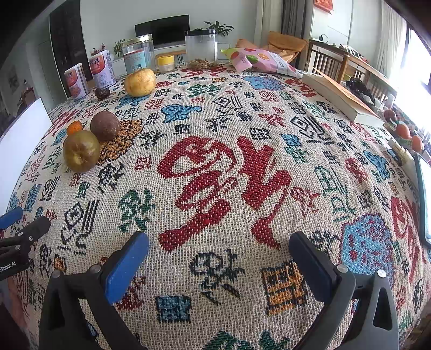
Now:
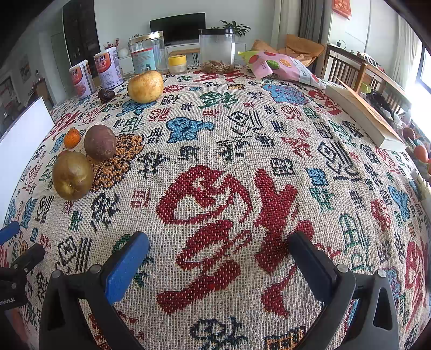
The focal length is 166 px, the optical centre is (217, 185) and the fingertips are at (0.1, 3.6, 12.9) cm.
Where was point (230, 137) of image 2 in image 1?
[215, 115]
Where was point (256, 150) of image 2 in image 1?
[237, 123]
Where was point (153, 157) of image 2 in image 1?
[153, 134]
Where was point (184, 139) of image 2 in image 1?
[177, 119]
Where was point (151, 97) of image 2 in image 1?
[145, 91]
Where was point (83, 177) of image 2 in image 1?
[93, 149]
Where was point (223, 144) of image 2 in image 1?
[209, 121]
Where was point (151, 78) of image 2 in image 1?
[145, 74]
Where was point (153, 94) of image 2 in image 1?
[147, 88]
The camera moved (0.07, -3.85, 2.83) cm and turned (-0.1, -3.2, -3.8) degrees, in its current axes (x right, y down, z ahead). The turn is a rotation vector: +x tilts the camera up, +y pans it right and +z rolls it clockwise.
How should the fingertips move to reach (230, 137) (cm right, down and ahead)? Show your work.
In image 1: (215, 115)
Lens distortion: too large to triangulate
Estimated depth ≈ 17.5 cm
Right of the camera = (x - centre x) * depth / focal length = (230 - 217) * 17.5 / 166 = 1.4 cm
Down from the camera = (y - centre y) * depth / focal length = (137 - 185) * 17.5 / 166 = -5.1 cm
Offset = (right, down, depth) - fingertips = (1.4, -5.1, 17.5) - (0.1, 3.6, 12.9) = (1.3, -8.7, 4.6) cm
Between the fingers? no
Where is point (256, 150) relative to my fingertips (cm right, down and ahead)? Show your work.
In image 1: (237, 123)
Lens distortion: too large to triangulate
Estimated depth ≈ 16.3 cm
Right of the camera = (x - centre x) * depth / focal length = (256 - 217) * 16.3 / 166 = 3.8 cm
Down from the camera = (y - centre y) * depth / focal length = (150 - 185) * 16.3 / 166 = -3.4 cm
Offset = (right, down, depth) - fingertips = (3.8, -3.4, 16.3) - (0.1, 3.6, 12.9) = (3.7, -7.0, 3.4) cm
Between the fingers? no
